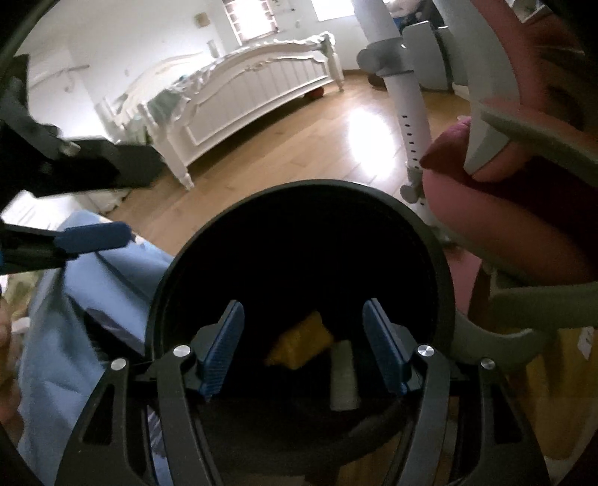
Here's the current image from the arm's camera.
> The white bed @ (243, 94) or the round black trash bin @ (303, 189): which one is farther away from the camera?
white bed
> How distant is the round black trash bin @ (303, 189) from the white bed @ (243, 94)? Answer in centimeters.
161.6
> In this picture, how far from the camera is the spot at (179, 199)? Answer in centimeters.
138.1
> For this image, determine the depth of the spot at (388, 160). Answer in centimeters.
101.8
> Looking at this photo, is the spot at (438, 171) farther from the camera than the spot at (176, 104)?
No.
